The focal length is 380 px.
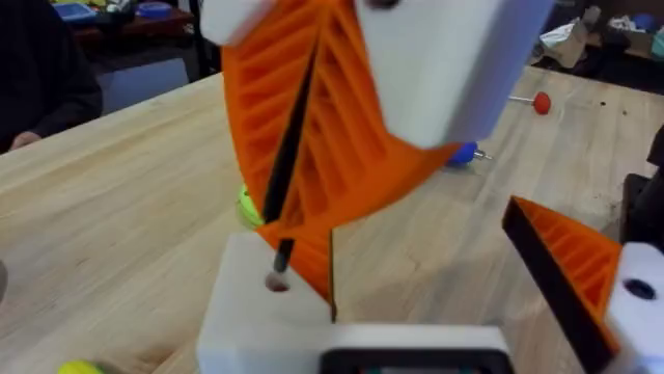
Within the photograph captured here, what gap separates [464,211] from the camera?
44.5cm

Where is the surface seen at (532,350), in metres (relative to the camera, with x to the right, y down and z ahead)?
(0.167, 0.131, 0.309)

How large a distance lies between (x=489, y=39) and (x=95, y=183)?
19.51 inches

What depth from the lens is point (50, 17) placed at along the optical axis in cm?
100.2

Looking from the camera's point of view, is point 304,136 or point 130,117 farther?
point 130,117

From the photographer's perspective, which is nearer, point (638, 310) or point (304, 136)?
point (304, 136)

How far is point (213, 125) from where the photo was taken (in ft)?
1.913

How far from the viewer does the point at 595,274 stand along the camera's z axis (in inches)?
5.11

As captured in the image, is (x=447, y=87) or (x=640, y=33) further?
(x=640, y=33)

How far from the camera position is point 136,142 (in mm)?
535

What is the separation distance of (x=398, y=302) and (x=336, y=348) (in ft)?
0.847

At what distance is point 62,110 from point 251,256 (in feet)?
3.722

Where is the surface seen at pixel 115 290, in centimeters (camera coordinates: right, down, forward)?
(-19.1, 8.9, 33.8)

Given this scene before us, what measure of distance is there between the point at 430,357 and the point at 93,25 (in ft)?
5.062

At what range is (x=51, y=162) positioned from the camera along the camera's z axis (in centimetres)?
48.8

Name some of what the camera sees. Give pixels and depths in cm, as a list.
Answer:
- white holder (259, 311): 11.1 cm

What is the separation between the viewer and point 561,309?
0.130m

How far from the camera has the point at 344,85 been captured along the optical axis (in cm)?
11.0
